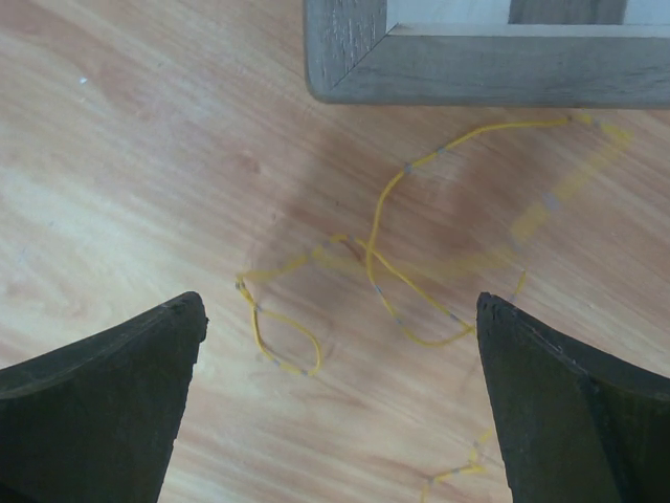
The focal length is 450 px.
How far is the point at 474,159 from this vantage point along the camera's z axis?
15.8 cm

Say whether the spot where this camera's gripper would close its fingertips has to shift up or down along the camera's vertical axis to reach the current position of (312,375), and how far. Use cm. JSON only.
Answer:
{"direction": "down", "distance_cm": 3.8}

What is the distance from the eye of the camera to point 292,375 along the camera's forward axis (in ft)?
0.659

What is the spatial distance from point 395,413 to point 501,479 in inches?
2.59

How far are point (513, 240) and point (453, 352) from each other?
2.15 inches

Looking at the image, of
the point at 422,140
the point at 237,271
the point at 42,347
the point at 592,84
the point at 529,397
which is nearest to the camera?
the point at 529,397

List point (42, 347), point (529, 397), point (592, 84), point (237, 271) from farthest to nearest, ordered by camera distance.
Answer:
point (42, 347)
point (237, 271)
point (592, 84)
point (529, 397)

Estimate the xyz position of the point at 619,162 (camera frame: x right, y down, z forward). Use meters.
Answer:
(0.101, -0.031, 0.153)

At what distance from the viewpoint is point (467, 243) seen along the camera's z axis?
170 mm

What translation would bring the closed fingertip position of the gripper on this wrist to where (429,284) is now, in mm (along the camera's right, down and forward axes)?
(38, -4, 29)

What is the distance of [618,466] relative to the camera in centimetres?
6.6

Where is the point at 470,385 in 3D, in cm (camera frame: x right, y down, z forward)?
(6.0, 5.9, 19.5)

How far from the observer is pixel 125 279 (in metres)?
0.189

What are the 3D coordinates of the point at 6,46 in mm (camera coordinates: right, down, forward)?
(-113, -71, 158)

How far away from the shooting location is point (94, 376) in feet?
0.291

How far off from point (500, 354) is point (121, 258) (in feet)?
0.489

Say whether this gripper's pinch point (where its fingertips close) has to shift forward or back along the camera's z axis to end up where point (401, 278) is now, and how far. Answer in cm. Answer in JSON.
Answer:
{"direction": "forward", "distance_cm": 2.9}

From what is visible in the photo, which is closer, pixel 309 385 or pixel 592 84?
pixel 592 84

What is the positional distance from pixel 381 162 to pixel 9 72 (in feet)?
0.443

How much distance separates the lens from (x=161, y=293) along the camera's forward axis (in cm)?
19.0

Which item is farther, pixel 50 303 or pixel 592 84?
pixel 50 303

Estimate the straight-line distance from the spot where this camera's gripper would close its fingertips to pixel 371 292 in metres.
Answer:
0.035

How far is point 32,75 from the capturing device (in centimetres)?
16.1

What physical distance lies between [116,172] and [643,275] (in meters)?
0.206

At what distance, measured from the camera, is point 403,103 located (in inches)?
5.13

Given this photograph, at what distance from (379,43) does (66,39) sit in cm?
10.9
